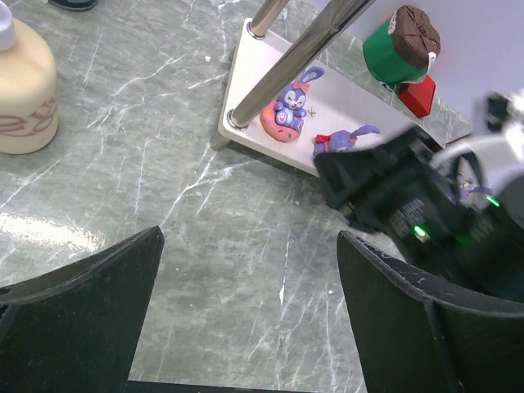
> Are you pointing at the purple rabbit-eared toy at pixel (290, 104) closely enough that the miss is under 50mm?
Nope.
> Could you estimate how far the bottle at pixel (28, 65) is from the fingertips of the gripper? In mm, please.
Around 225mm.
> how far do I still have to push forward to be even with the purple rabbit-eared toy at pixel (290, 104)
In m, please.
Around 0.264m.
